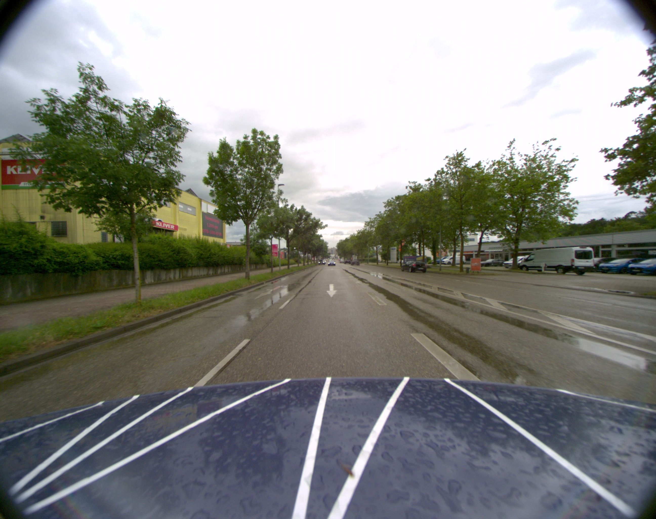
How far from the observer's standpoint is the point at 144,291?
482 inches

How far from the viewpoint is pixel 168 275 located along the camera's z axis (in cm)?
1629

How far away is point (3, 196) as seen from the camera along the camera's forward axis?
19706 mm

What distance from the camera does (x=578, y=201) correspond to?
21447 millimetres

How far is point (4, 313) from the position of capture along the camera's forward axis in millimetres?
7208

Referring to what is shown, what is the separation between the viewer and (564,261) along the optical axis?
69.3 feet

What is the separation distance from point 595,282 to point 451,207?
10.7 m

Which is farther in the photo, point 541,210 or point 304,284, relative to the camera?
point 541,210

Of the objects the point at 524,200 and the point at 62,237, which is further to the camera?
the point at 524,200

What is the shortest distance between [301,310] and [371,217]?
5548 cm

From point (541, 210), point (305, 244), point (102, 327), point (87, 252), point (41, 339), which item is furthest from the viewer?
point (305, 244)

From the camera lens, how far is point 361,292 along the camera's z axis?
1130cm

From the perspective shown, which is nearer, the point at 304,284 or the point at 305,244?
the point at 304,284

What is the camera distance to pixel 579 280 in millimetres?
14726

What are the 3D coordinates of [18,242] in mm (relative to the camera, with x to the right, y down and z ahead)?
(-11350, -720, 8418)

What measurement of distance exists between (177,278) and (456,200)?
26241 millimetres

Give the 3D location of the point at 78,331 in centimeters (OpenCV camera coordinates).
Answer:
(-559, 153, 512)

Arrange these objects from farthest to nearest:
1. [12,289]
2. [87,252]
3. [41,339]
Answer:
[87,252]
[12,289]
[41,339]

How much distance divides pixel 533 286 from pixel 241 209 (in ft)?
59.7

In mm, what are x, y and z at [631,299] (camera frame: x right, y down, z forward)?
(12040, 1498, 9168)

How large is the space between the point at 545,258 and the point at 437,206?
1202 centimetres

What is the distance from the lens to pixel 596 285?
12.6m

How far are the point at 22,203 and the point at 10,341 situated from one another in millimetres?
26382
